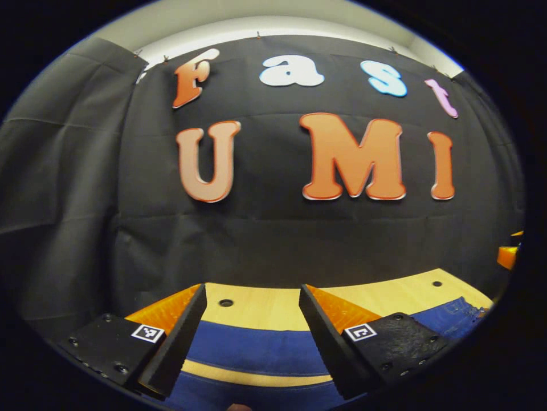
Could you tell me how far apart the surface at column 353, row 234 and the table at pixel column 264, row 305 really are?
Answer: 18.6in
Could you tell me how far apart the surface at column 189, row 152 and the surface at column 112, row 258 really are?
Answer: 27.4in
Could you tell me how far apart the surface at column 198, row 124 and the surface at column 339, row 130 really are?
Answer: 23.1in
Could you tell me how far apart the surface at column 266, row 303 and the surface at column 330, row 322 really are?
Answer: 26.4in
What is the depth value of the surface at column 112, row 258?
Answer: 23.0in
farther from camera: the surface at column 339, row 130 or the surface at column 330, row 322?
Answer: The surface at column 339, row 130
Estimate depth: the table at pixel column 264, row 305.
Answer: 24.8in
What is the depth value of the surface at column 198, row 124?
Answer: 26.9in
